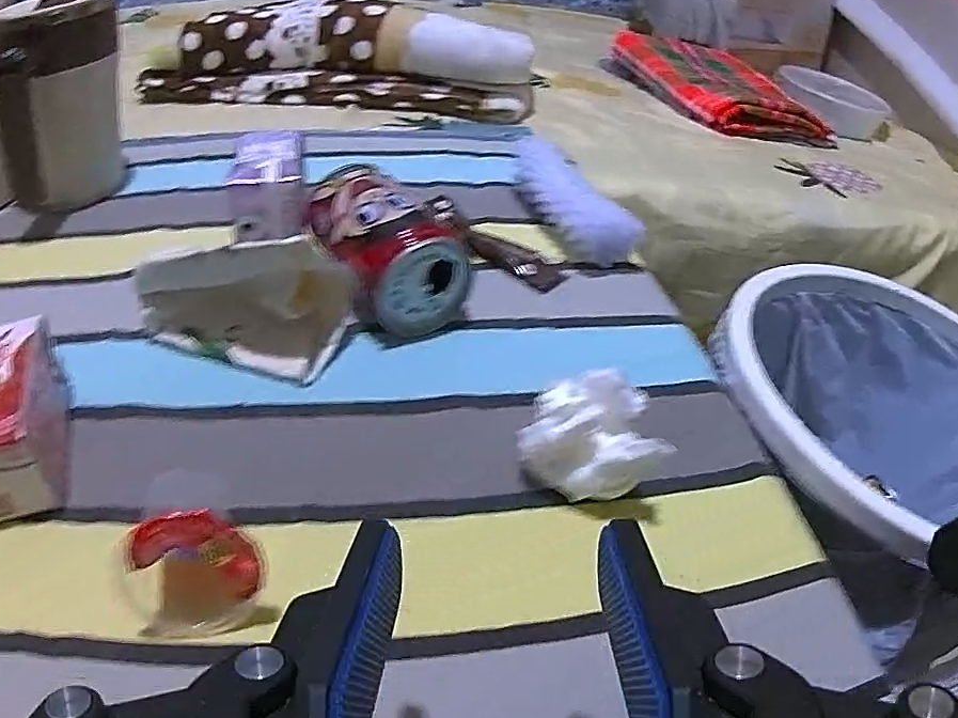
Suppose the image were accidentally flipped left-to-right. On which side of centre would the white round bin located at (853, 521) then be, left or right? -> left
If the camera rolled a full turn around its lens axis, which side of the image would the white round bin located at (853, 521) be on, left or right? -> right
